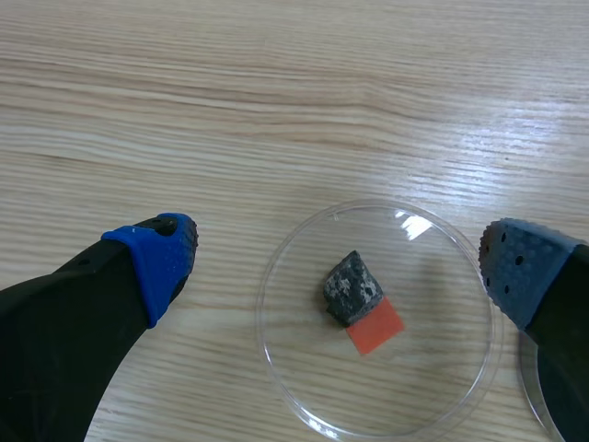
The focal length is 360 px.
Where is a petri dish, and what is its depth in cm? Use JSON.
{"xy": [409, 390], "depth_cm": 14.5}
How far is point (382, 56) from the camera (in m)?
0.17
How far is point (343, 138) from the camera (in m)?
0.16
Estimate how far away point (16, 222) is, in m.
0.17
